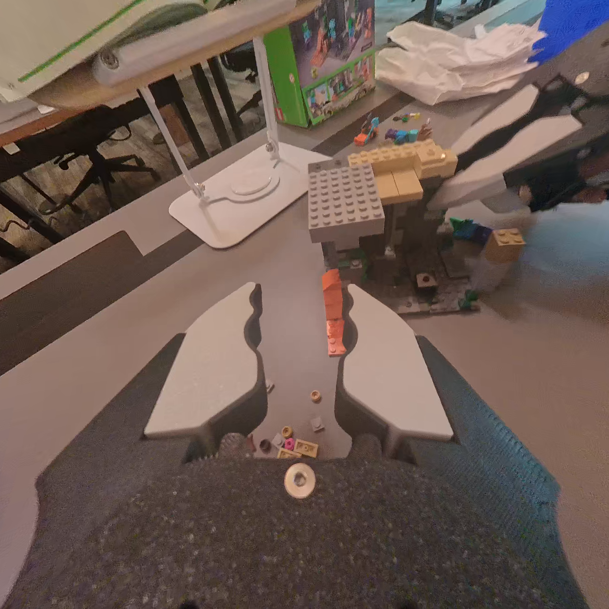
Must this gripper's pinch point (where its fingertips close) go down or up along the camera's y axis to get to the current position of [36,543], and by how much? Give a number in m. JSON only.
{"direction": "down", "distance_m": 0.050}

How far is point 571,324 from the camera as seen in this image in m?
0.198

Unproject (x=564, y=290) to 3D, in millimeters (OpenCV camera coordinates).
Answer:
(217, -12, 213)

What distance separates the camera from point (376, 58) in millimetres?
512

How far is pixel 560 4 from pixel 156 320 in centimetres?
71.4

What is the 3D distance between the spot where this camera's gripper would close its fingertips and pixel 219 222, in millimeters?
251

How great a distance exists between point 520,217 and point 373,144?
0.773 feet

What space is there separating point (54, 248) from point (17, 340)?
0.544ft

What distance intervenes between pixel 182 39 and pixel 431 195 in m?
0.250

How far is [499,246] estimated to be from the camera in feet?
0.594

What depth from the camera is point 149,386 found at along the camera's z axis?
0.071 m

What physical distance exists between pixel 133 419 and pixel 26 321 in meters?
0.376

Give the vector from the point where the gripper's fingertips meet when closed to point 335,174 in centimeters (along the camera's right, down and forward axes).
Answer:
(2.5, -9.1, 5.3)

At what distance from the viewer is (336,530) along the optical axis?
4.3 centimetres

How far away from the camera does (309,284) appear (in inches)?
10.36

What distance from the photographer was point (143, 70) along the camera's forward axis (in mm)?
219

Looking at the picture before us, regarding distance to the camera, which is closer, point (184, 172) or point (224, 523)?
point (224, 523)

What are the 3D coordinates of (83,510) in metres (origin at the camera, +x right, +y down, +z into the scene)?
(-0.041, 0.038, 0.047)

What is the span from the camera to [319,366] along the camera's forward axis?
213mm

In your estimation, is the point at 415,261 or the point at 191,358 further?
the point at 415,261

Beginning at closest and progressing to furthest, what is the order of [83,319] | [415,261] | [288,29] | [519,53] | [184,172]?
1. [415,261]
2. [83,319]
3. [184,172]
4. [288,29]
5. [519,53]

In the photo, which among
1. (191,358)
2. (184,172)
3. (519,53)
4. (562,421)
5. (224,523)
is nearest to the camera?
(224,523)

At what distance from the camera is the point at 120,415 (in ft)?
0.209

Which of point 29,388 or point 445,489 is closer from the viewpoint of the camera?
point 445,489

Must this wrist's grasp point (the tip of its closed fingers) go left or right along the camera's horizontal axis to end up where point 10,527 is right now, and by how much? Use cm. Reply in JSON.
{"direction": "left", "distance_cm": 21.0}

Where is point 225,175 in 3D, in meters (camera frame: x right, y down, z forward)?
(-0.126, -0.207, 0.410)

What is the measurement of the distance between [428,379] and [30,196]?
3386mm
